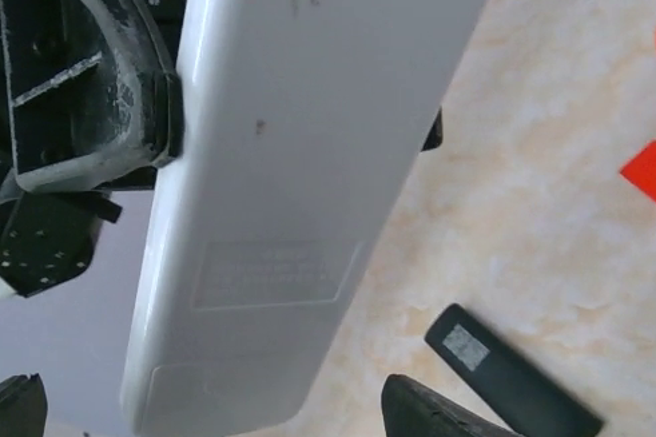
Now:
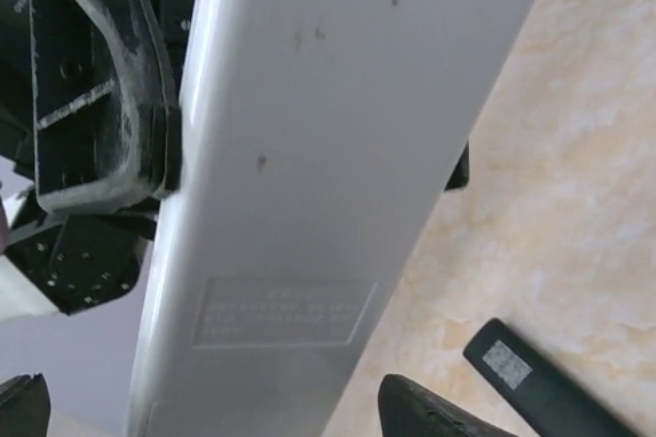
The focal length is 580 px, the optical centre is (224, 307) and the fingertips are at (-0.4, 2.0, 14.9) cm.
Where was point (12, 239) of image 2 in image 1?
out of view
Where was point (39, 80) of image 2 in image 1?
[12, 57]
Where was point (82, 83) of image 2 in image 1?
[55, 59]
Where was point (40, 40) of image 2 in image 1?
[10, 17]
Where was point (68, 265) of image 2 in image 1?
[21, 242]
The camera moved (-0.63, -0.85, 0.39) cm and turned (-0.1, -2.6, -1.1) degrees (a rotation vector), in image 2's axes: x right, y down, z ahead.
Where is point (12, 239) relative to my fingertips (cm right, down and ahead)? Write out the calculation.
Match in image 1: out of view, so can't triangulate
Depth ~ 29.9 cm
Right of the camera = (x - centre x) * depth / focal length = (12 - 224) * 29.9 / 580 = -10.9 cm
Down from the camera = (y - centre y) * depth / focal length = (239 - 307) * 29.9 / 580 = -3.5 cm
From the fingertips = (right, down, depth) - fingertips = (-10.9, -3.5, 29.9) - (-0.4, 2.0, 14.9) = (-10.5, -5.5, 15.0) cm
Is that point where the fingertips would close? no
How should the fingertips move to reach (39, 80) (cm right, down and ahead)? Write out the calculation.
Match in image 1: (12, 57)
Lens distortion: small
Corrected for the turn = (12, 57) rotated by (0.1, 2.6, 1.1) degrees = (46, 56)
Parallax in y = 56 - 80 = -24 px
Pixels from centre = 56 - 307 = -251 px
Depth = (focal length * move down - pixels from centre * move ahead) / parallax = (580 * (-0.85) - (-251) * 0.39) / (-24) = (-493 - (-97.89)) / (-24) = -395.11 / (-24) = 16.5 cm
Right of the camera = (x - centre x) * depth / focal length = (39 - 224) * 16.5 / 580 = -5.3 cm
Down from the camera = (y - centre y) * depth / focal length = (80 - 307) * 16.5 / 580 = -6.5 cm
From the fingertips = (right, down, depth) - fingertips = (-5.3, -6.5, 16.5) - (-0.4, 2.0, 14.9) = (-4.9, -8.5, 1.6) cm
Is that point where the fingertips would close? no
